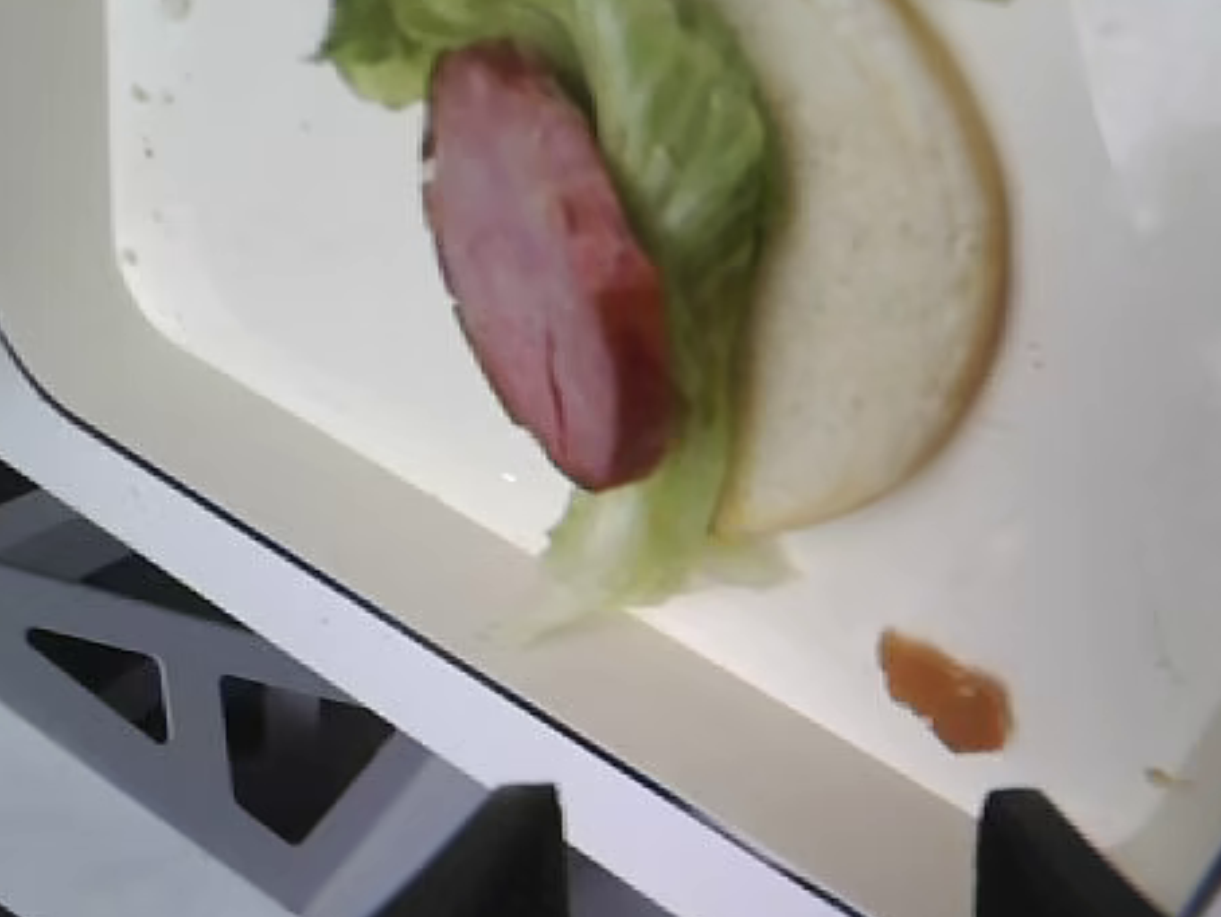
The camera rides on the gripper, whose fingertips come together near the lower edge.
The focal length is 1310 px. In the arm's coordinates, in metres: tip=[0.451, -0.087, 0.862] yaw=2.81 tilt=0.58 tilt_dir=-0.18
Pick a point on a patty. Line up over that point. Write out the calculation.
Patty: at (544, 256)
Where the gripper would land: (1107, 530)
Error right in the image ≈ -0.062 m
Error up in the image ≈ 0.039 m
Image right, in the arm's axes = (cos(yaw), sin(yaw)) = (cos(2.81), sin(2.81)) = (-0.946, 0.326)
Image up, in the arm's axes = (-sin(yaw), cos(yaw)) = (-0.326, -0.946)
Move = error right × image right + error up × image up = -0.062 × (-0.946, 0.326) + 0.039 × (-0.326, -0.946) = (0.046, -0.057) m
Target = tip + move = (0.451, -0.087) + (0.046, -0.057) = (0.497, -0.144) m
Distance to move = √(0.046² + (-0.057)²) = 0.073 m
Lined up to begin with (within 0.02 m)? 0.073 ≥ 0.02, so no
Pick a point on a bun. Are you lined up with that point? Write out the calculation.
Bun: at (861, 246)
Where the gripper would land: (1107, 530)
Error right in the image ≈ -0.033 m
Error up in the image ≈ 0.038 m
Image right, in the arm's axes = (cos(yaw), sin(yaw)) = (cos(2.81), sin(2.81)) = (-0.946, 0.326)
Image up, in the arm's axes = (-sin(yaw), cos(yaw)) = (-0.326, -0.946)
Move = error right × image right + error up × image up = -0.033 × (-0.946, 0.326) + 0.038 × (-0.326, -0.946) = (0.019, -0.047) m
Target = tip + move = (0.451, -0.087) + (0.019, -0.047) = (0.470, -0.134) m
Distance to move = √(0.019² + (-0.047)²) = 0.051 m
Lined up (within 0.02 m)? 0.051 ≥ 0.02, so no
